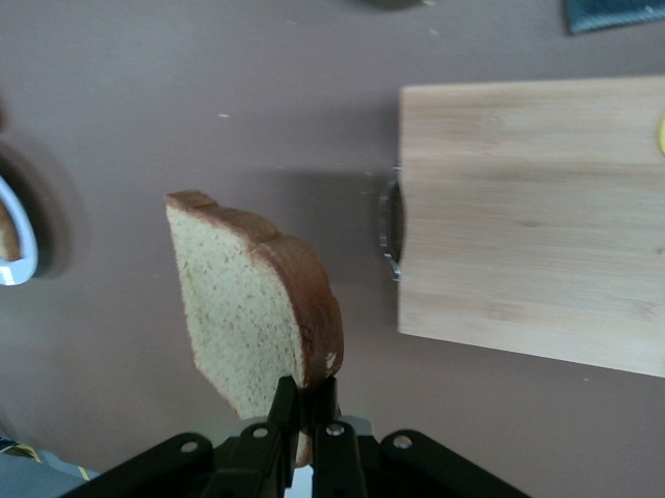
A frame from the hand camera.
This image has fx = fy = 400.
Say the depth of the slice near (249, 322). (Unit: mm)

approx. 166 millimeters

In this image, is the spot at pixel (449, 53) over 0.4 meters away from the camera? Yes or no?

no

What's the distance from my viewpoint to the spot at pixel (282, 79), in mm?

approx. 354 millimeters

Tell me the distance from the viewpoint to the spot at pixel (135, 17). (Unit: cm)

approx. 37.7 centimeters

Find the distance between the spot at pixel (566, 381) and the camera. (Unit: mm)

approx. 383 millimeters

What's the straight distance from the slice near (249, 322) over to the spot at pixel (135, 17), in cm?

approx. 36.2 centimeters

